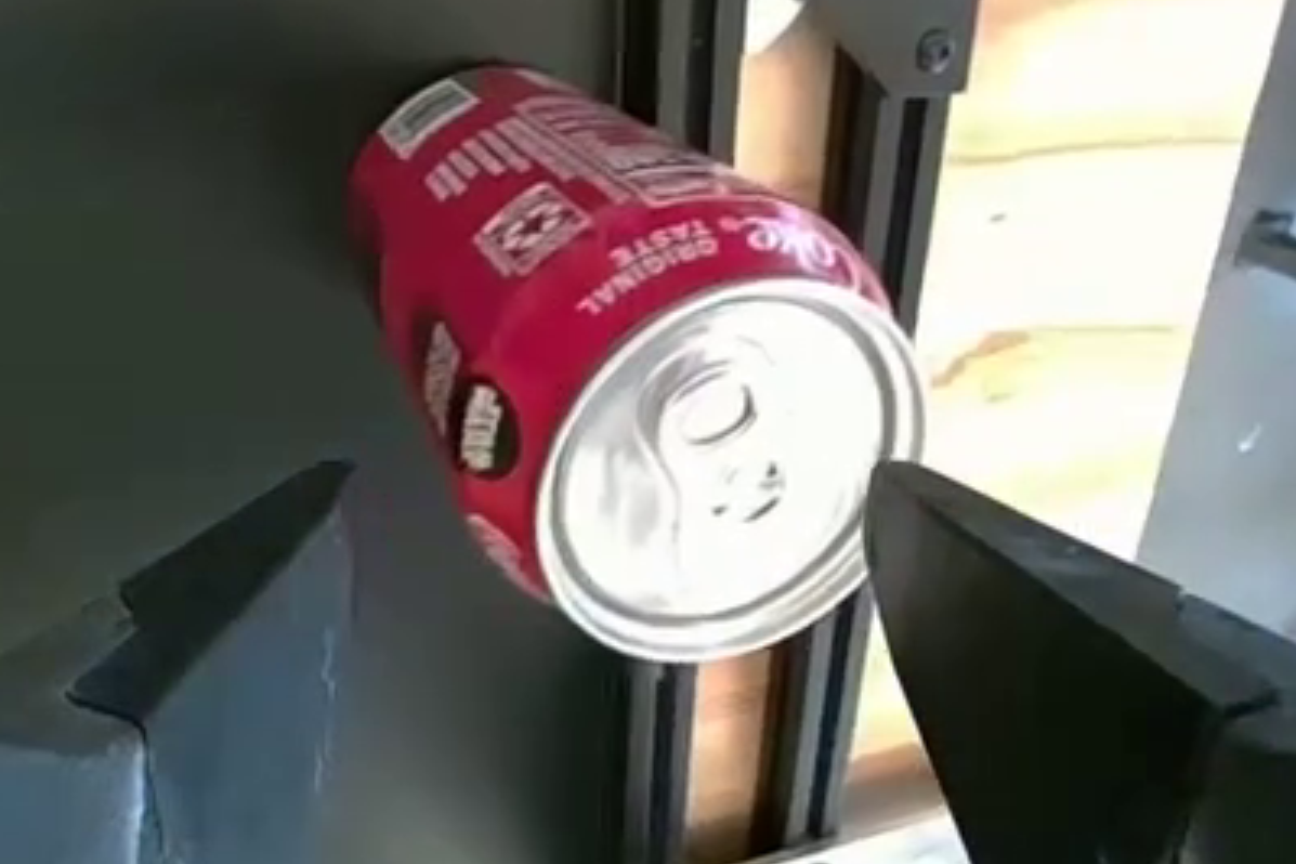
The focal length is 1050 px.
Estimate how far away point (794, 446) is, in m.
0.130
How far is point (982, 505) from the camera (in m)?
0.092
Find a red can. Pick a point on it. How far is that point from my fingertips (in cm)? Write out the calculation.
Where the fingertips would meet: pixel (612, 510), depth: about 10.9 cm
Red can: pixel (651, 352), depth: about 11.9 cm
Ahead = object depth - fingertip depth = 11.9 - 10.9 = 1.0 cm
Right of the fingertips: about 0.5 cm
Down from the fingertips: about -1.6 cm
Distance = sqrt(ahead^2 + right^2 + down^2) = sqrt(1.0^2 + 0.5^2 + (-1.6)^2) = 2.0 cm
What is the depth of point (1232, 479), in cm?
147.3
